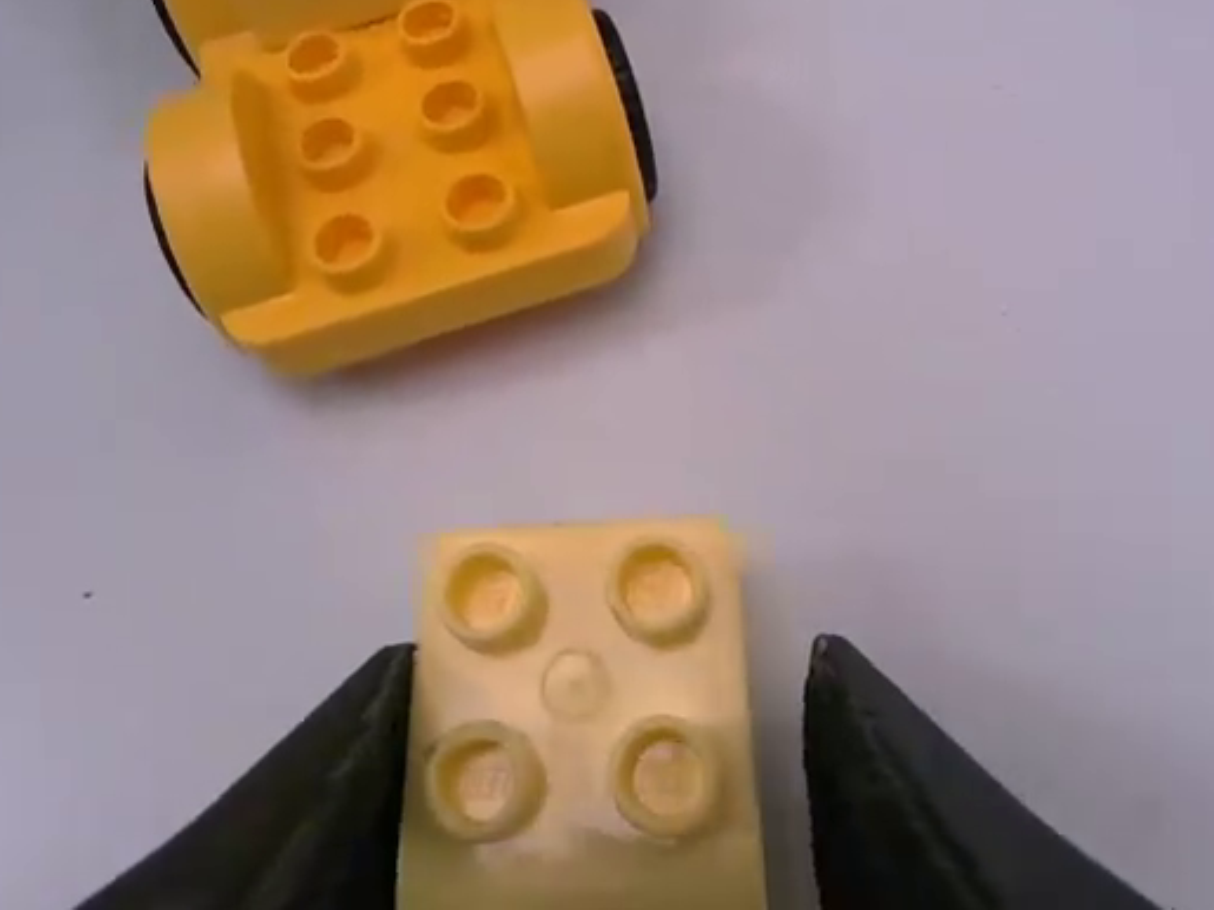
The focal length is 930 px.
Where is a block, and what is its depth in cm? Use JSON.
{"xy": [583, 732], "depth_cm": 8.3}
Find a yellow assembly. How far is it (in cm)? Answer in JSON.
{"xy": [404, 156], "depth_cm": 11.7}
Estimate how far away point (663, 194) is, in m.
0.134
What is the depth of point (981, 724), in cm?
9.7
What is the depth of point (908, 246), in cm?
12.5
